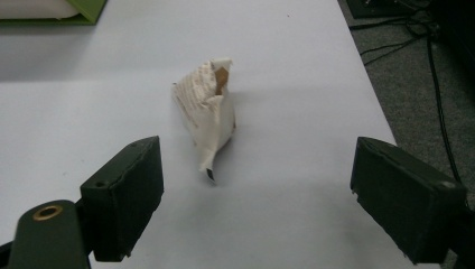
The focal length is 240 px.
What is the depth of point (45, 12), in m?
0.167
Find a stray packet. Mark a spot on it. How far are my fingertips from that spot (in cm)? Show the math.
Where the fingertips would meet: at (256, 148), depth ~ 11.2 cm
Stray packet: at (199, 92), depth ~ 11.0 cm
Forward = object depth - fingertip depth = 11.0 - 11.2 = -0.2 cm
Right of the fingertips ~ -2.6 cm
Down from the fingertips ~ -2.5 cm
Distance = sqrt(forward**2 + right**2 + down**2) = sqrt((-0.2)**2 + (-2.6)**2 + (-2.5)**2) = 3.6 cm
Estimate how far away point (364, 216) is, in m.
0.107
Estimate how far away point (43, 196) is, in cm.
12.0
